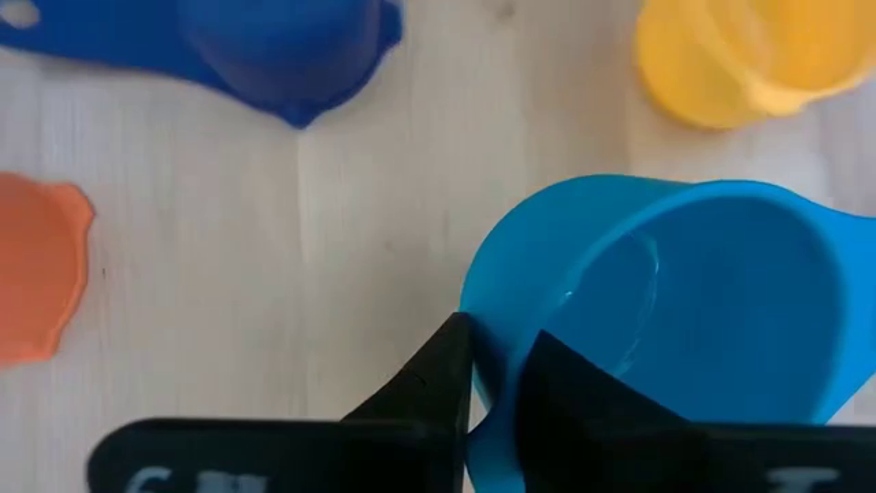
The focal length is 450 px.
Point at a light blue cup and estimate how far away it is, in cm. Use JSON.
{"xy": [701, 282], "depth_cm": 11.9}
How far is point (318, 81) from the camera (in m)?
0.16
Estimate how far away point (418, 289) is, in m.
0.17
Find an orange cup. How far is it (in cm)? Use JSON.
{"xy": [47, 214], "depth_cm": 14.7}
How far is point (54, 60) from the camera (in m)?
0.16
